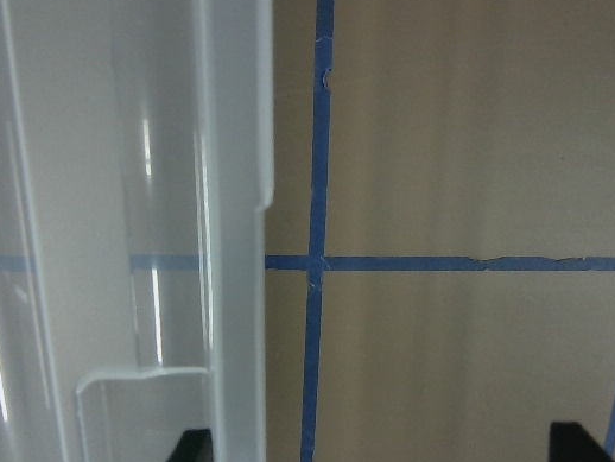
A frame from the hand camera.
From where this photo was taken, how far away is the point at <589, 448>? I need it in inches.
Roughly 4.9 in
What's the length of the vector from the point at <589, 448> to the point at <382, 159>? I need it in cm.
Roughly 23.8 cm
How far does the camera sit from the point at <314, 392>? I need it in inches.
Roughly 15.2 in
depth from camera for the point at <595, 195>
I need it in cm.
Roughly 36.0 cm
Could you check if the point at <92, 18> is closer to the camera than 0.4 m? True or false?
True
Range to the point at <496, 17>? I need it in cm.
Roughly 32.1 cm
